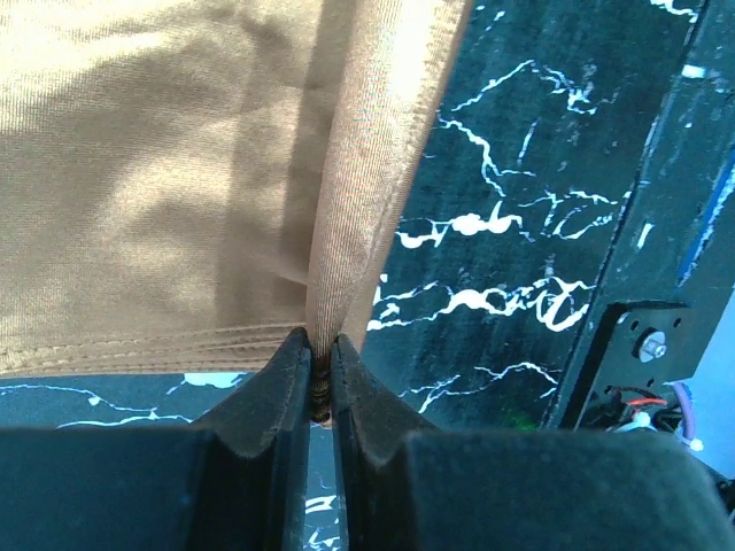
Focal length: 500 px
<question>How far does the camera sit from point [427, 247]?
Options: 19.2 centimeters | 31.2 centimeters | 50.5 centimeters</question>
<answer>19.2 centimeters</answer>
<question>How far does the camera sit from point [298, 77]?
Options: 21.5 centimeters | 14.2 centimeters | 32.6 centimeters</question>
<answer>14.2 centimeters</answer>
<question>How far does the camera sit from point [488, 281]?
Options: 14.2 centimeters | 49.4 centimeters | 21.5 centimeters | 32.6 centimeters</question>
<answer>21.5 centimeters</answer>
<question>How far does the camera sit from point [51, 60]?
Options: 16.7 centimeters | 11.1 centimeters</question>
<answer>11.1 centimeters</answer>
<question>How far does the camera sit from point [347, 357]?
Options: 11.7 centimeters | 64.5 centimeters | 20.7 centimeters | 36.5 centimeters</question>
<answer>11.7 centimeters</answer>
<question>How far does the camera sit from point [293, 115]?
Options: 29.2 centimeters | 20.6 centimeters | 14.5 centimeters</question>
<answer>14.5 centimeters</answer>
